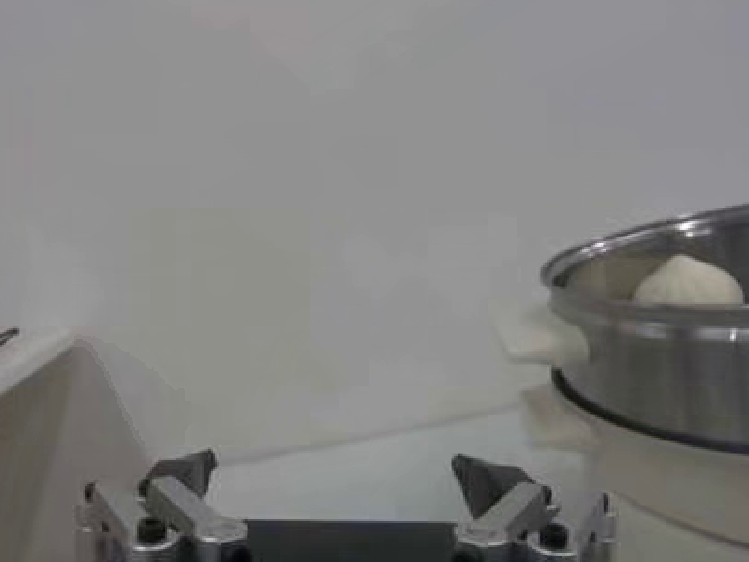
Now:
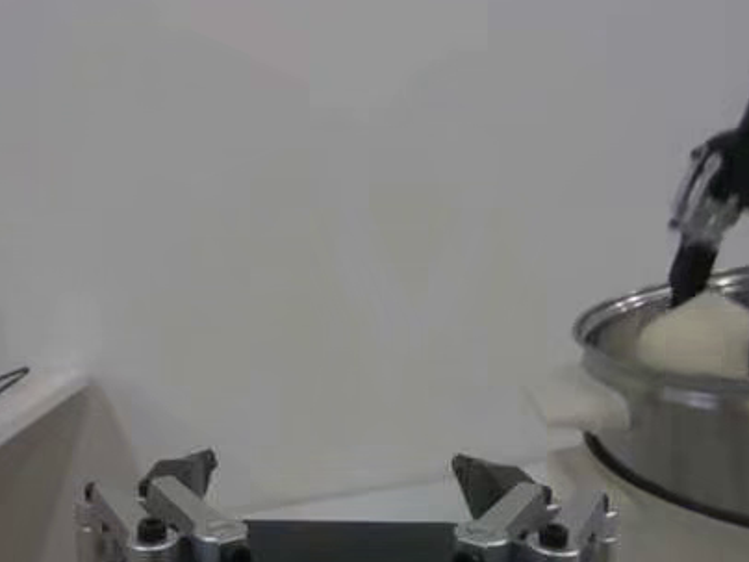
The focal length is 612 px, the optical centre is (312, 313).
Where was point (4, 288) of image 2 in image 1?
out of view
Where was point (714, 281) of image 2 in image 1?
[677, 226]
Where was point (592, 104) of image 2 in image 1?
[569, 53]
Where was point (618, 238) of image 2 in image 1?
[595, 187]
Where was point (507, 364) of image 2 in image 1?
[487, 314]
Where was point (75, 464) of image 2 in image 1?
[67, 423]
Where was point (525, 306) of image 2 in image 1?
[505, 257]
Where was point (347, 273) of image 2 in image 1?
[329, 228]
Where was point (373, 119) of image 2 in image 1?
[351, 72]
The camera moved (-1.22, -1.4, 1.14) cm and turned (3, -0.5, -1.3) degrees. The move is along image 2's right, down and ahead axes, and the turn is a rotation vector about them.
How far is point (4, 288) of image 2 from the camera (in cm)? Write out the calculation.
In image 1: out of view, so can't triangulate
Depth by eye ≈ 70.4 cm
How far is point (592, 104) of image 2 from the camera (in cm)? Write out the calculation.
In image 1: (569, 53)
Lens distortion: small
With the camera's turn undone = (569, 53) rotated by (-3, 0.5, 1.3) degrees = (575, 95)
Parallax in x = 575 - 592 = -17 px
Pixels from centre = 575 - 312 = 263 px
Depth = (focal length · move right - pixels from centre · move ahead) / parallax = (612 · (-1.22) - 263 · 1.14) / (-17) = (-746.64 - 299.82) / (-17) = -1046.46 / (-17) = 61.6 cm
